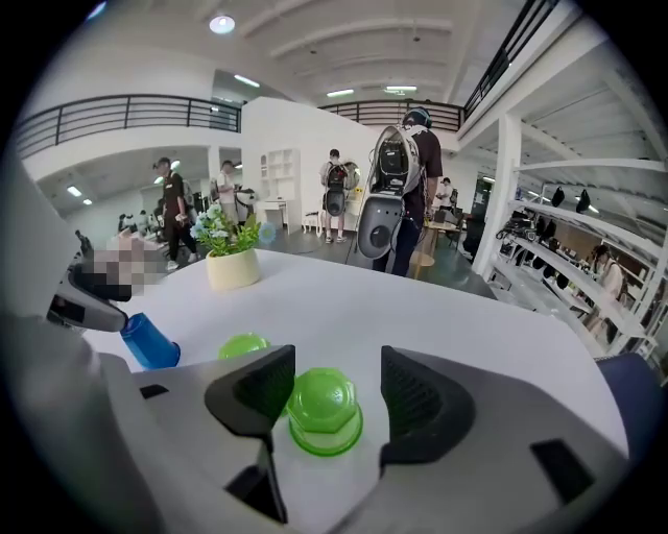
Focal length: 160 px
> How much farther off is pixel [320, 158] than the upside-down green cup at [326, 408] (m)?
2.91
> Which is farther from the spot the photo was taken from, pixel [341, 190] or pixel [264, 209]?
pixel [264, 209]
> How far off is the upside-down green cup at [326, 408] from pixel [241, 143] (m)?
5.29
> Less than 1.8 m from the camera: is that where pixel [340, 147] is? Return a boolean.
false
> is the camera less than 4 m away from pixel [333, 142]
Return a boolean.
true
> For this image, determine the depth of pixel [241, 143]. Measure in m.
3.18
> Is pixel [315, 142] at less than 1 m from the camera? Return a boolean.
false
